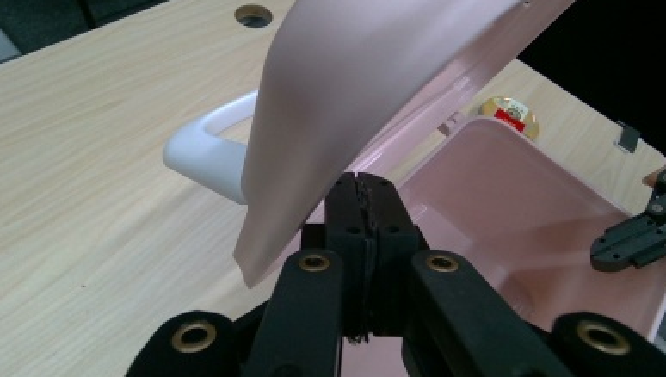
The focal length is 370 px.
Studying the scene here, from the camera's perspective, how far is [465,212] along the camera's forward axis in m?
0.348

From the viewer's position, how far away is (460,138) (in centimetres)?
27.7

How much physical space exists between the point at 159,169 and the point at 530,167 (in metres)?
0.315

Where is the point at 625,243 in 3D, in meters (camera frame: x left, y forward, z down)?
(-0.180, 0.234, 0.034)

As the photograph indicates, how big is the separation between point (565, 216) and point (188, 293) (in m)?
0.294

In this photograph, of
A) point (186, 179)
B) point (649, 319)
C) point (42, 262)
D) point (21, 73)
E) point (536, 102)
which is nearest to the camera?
point (649, 319)

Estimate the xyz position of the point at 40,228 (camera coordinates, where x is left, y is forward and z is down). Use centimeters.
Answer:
(24.0, 29.8, 3.2)

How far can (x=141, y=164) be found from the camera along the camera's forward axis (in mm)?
344

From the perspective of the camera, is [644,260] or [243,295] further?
[243,295]

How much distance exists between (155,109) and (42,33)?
1240mm

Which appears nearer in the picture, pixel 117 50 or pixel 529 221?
pixel 529 221

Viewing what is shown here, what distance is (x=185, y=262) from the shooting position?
0.306m

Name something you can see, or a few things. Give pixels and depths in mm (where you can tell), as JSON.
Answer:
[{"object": "white handle", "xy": [209, 148]}, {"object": "pink box", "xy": [527, 212], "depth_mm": 301}, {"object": "table", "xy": [69, 178], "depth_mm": 324}]

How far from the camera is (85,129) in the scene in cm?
35.2

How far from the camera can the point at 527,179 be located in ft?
0.932

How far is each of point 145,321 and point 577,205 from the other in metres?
0.328

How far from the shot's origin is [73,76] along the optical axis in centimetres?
38.2

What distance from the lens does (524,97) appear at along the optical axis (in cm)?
49.6
